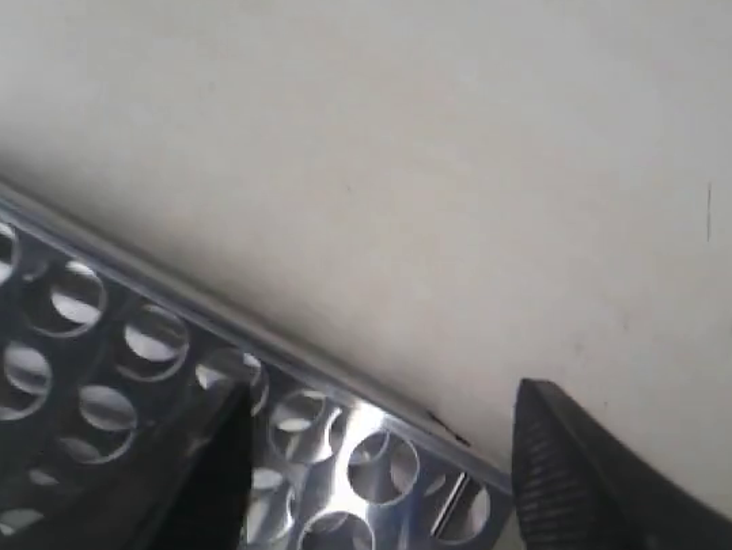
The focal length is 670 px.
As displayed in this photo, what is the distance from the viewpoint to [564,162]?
12.05 inches

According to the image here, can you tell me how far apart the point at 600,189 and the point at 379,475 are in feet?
0.594

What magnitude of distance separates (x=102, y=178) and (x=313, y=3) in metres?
0.114

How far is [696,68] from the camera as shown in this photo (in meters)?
0.321

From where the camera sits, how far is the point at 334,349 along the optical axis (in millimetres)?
287

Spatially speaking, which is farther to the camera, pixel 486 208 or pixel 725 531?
pixel 486 208

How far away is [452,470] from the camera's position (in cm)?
20.2

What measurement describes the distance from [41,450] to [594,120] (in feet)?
0.849

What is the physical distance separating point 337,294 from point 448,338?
0.053 meters

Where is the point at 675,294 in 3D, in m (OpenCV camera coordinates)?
(0.147, 0.009, 0.315)

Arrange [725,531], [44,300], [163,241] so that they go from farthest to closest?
[163,241], [44,300], [725,531]

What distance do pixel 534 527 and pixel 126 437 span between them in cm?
12.4

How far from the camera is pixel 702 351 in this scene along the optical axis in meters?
0.318

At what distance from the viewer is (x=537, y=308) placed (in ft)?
0.992

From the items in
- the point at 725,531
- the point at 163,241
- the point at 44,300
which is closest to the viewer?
the point at 725,531

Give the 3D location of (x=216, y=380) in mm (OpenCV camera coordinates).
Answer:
(-42, 30, 192)

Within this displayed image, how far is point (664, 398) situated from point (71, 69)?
11.60 inches

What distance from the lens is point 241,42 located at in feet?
0.918

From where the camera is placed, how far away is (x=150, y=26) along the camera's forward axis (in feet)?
0.896

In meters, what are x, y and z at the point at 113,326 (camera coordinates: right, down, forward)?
(-0.069, 0.014, 0.188)

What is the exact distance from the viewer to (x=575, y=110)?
30.8 centimetres

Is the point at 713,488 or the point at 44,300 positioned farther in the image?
the point at 713,488

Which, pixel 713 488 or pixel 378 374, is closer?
pixel 378 374
